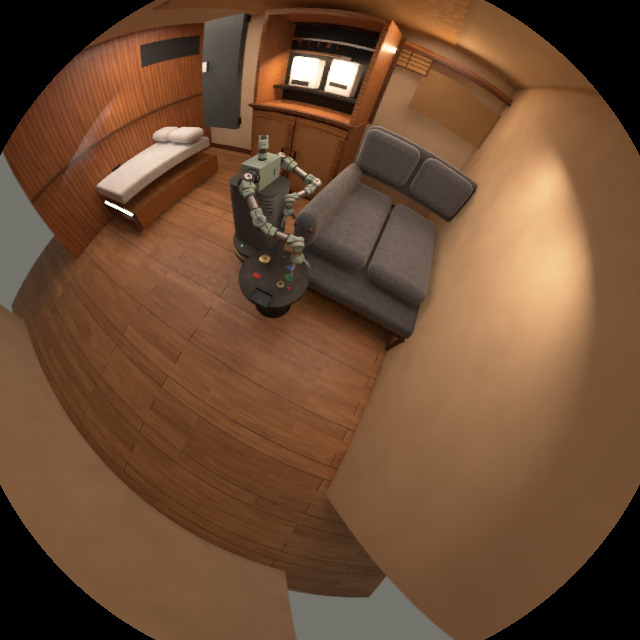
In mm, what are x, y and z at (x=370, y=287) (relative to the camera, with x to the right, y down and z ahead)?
(429, -276, 1794)

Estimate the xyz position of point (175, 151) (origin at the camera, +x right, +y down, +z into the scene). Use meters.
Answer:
(-1.944, -2.267, 1.821)

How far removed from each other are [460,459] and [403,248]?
5.458 feet

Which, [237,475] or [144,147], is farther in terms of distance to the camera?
[144,147]

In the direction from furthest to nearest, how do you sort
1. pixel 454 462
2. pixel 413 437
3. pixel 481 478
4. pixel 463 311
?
pixel 463 311 > pixel 413 437 > pixel 454 462 > pixel 481 478

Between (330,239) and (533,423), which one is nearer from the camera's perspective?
(533,423)

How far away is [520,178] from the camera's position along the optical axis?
2.539 ft

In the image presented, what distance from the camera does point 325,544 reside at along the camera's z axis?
1.234 m

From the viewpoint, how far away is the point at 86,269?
5.464 ft

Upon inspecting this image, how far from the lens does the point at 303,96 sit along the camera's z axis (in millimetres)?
1751

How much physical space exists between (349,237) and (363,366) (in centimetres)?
116.9

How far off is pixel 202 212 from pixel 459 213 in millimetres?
3048

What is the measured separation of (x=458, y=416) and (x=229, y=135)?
4.960 meters

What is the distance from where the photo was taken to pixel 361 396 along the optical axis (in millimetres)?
1876

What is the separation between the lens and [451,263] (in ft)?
5.019

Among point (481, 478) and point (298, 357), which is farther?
point (298, 357)

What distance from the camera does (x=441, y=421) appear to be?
0.854 metres

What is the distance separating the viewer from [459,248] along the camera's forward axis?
147.3 cm

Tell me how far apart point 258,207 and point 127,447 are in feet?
7.759

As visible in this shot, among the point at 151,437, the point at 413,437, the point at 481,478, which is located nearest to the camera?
the point at 481,478

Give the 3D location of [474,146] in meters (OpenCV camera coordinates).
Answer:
(1.886, -2.117, 1.549)

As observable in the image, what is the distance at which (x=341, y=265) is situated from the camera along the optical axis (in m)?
1.820

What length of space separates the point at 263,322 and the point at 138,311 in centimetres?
139.6
